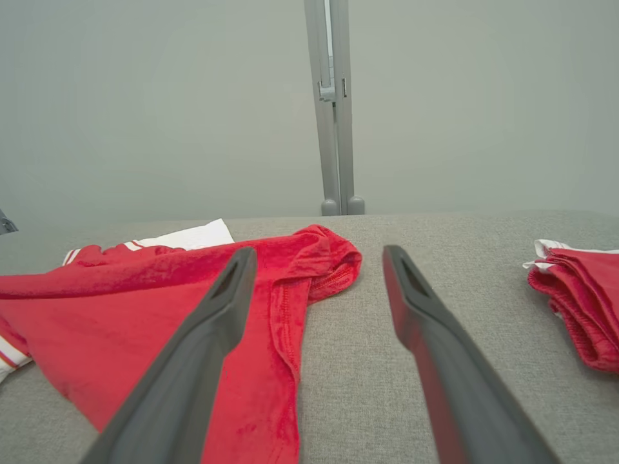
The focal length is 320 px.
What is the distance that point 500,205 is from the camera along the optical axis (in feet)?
1.972

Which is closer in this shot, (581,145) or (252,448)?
(252,448)

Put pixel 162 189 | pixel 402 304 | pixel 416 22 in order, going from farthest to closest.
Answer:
pixel 162 189 > pixel 416 22 > pixel 402 304

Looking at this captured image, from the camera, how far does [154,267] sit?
30.2cm

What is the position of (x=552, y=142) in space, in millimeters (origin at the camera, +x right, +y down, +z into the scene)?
(414, -152, 531)

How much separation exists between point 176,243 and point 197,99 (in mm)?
297

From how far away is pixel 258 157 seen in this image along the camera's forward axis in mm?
606

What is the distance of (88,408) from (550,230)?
1.623 feet

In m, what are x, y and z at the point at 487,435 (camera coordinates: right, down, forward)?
(0.031, 0.036, 0.055)

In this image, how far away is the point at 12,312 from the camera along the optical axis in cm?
28.7

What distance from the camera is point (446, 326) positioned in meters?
0.077

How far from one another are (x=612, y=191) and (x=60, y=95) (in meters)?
1.048

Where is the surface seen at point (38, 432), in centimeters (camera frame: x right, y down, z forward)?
(-20.1, 14.9, 22.3)

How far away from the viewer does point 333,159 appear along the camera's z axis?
59.1 centimetres

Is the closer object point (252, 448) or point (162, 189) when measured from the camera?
point (252, 448)

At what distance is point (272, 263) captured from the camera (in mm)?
306

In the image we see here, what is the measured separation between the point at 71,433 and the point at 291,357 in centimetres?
16.8

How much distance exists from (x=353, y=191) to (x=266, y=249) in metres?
0.354

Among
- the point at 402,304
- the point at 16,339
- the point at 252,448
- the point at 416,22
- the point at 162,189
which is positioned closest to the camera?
the point at 402,304

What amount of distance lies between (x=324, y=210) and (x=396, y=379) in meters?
0.443

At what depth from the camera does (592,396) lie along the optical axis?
0.683ft

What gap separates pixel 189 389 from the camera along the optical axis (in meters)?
0.064

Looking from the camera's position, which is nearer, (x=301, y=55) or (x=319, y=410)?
(x=319, y=410)
